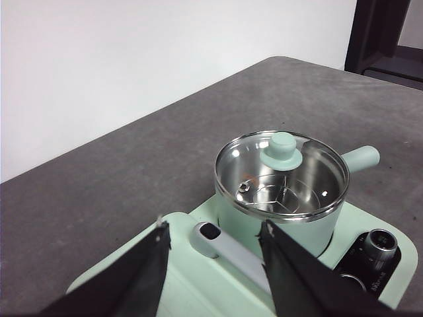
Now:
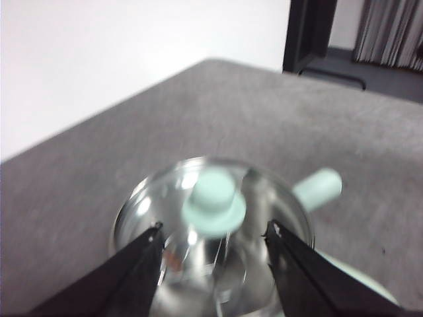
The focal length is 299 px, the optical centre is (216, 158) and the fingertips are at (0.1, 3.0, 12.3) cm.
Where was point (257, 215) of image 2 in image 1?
[309, 173]
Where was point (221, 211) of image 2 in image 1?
[286, 157]
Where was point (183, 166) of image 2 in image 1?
[259, 134]
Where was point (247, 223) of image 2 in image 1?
[299, 180]
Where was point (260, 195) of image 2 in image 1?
[312, 159]
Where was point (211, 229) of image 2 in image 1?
[279, 167]
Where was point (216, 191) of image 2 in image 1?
[284, 144]
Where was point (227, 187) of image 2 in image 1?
[291, 142]
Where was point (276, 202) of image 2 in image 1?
[324, 163]
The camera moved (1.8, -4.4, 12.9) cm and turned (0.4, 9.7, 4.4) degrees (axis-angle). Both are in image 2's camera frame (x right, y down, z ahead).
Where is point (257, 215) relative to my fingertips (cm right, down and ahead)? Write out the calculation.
Match in image 1: (309, 173)
Lens distortion: small
With the camera's turn undone = (309, 173) rotated by (-0.4, -9.7, -4.4) degrees = (257, 169)
Disparity in y = 169 - 215 = -46 px
Pixels from centre = 169 - 158 = 11 px
Depth = (focal length · move down - pixels from centre · move ahead) / disparity = (299 · (-4.4) - 11 · 12.9) / (-46) = (-1315.6 - 141.9) / (-46) = -1457.5 / (-46) = 31.7 cm
Right of the camera = (x - centre x) · depth / focal length = (257 - 216) · 31.7 / 299 = 4.3 cm
Down from the camera = (y - centre y) · depth / focal length = (215 - 158) · 31.7 / 299 = 6.0 cm
From the fingertips = (right, down, depth) - fingertips = (4.3, 6.0, 31.7) - (0.1, 3.0, 12.3) = (4.2, 3.0, 19.4) cm
Would closing now pinch that exact spot? no
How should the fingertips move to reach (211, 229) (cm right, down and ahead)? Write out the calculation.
Match in image 1: (279, 167)
Lens distortion: small
With the camera's turn undone = (279, 167) rotated by (-0.4, -9.7, -4.4) degrees = (228, 166)
Disparity in y = 166 - 229 = -63 px
Pixels from centre = 166 - 158 = 8 px
Depth = (focal length · move down - pixels from centre · move ahead) / disparity = (299 · (-4.4) - 8 · 12.9) / (-63) = (-1315.6 - 103.2) / (-63) = -1418.8 / (-63) = 22.5 cm
Right of the camera = (x - centre x) · depth / focal length = (211 - 216) · 22.5 / 299 = -0.4 cm
Down from the camera = (y - centre y) · depth / focal length = (229 - 158) · 22.5 / 299 = 5.3 cm
From the fingertips = (right, down, depth) - fingertips = (-0.4, 5.3, 22.5) - (0.1, 3.0, 12.3) = (-0.5, 2.3, 10.2) cm
Would closing now pinch that exact spot? no
